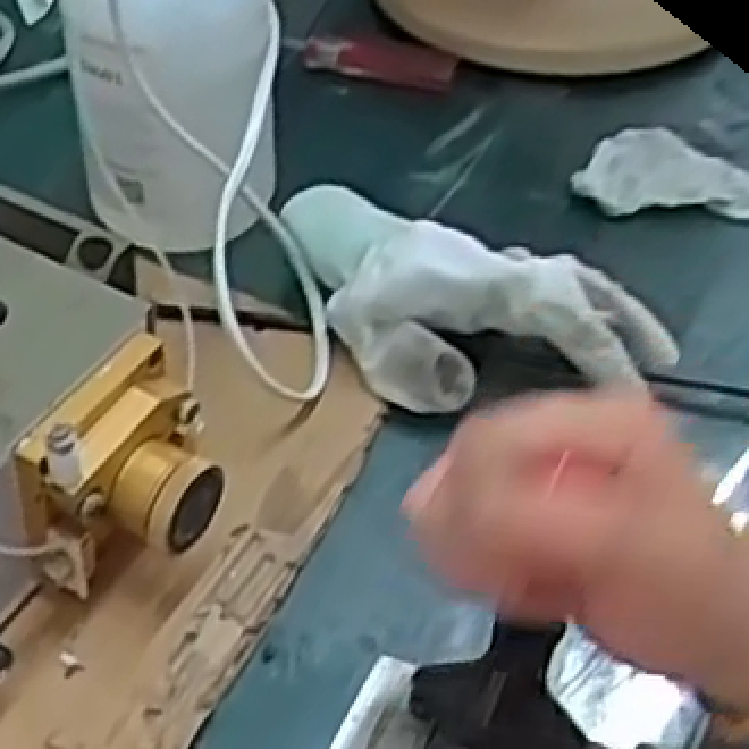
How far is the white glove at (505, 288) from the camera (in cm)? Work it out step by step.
Opposite edges: (292, 233), (680, 352)
Real span ≈ 15.1 cm
Span in pixels = √((680 − 292)² + (352 − 233)²) = 406 px
Focal length ≈ 1380 px
Depth = focal length × real span / span in pixels = 1380 × 15.1 / 406 = 51.3 cm
